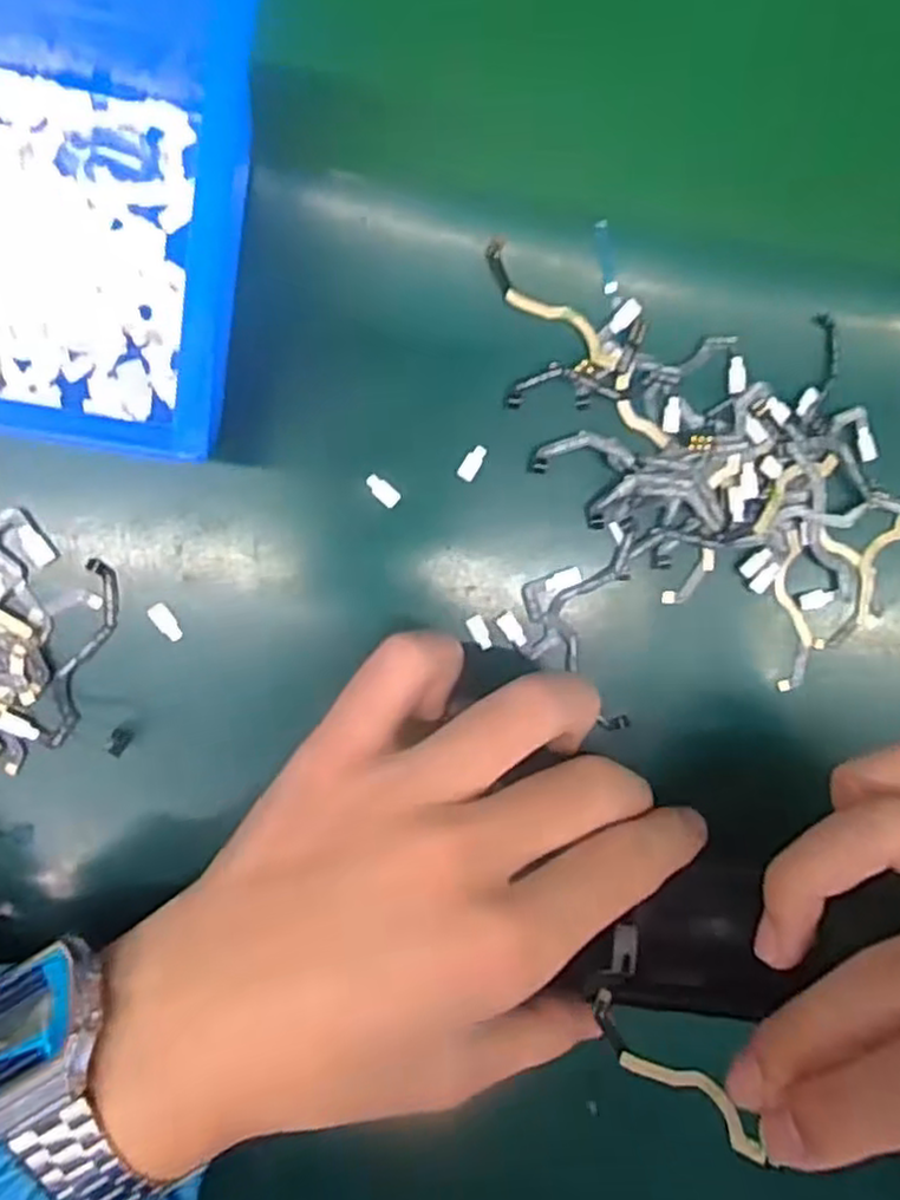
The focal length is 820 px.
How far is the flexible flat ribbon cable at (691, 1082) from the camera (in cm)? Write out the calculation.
Opposite edges: (593, 1009), (766, 1155)
Real size ≈ 5.8 cm
Size in pixels = √((766 - 593)² + (1155 - 1009)²) = 226 px
Distance = focal length · real size / size in pixels = 820 · 5.8 / 226 = 21.0 cm
